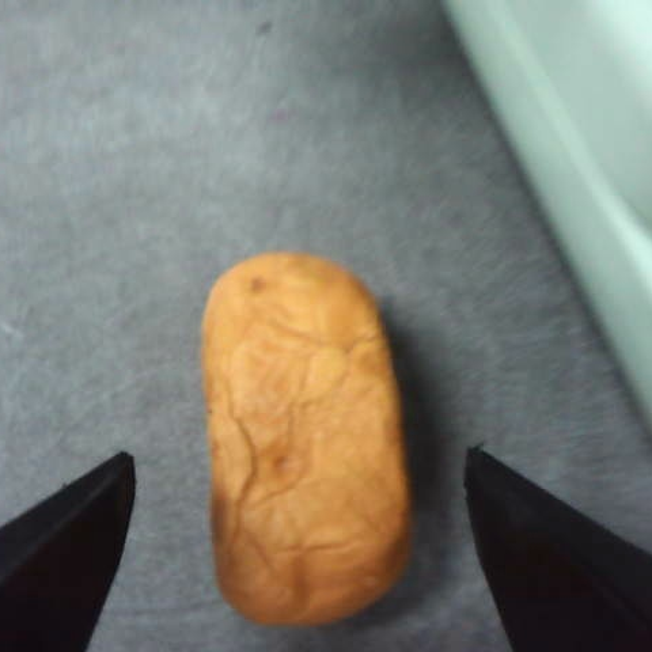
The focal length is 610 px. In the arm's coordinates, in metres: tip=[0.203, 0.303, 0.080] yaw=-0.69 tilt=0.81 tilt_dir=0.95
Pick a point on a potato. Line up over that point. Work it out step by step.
Potato: pixel (310, 485)
Where the gripper would land: (306, 480)
Gap right in the picture ≈ 0.001 m
Gap up in the picture ≈ -0.002 m
Picture right, in the arm's axes = (cos(yaw), sin(yaw)) = (cos(-0.69), sin(-0.69)) = (0.771, -0.637)
Picture up, in the arm's axes = (-sin(yaw), cos(yaw)) = (0.637, 0.771)
Move = gap right × picture right + gap up × picture up = 0.001 × (0.771, -0.637) + (-0.002) × (0.637, 0.771) = (-0.001, -0.002) m
Goal = tip + move = (0.203, 0.303) + (-0.001, -0.002) = (0.202, 0.301) m
Length of the move = √((-0.001)² + (-0.002)²) = 0.002 m
Lined up to begin with (within 0.02 m)? 0.002 < 0.02, so yes
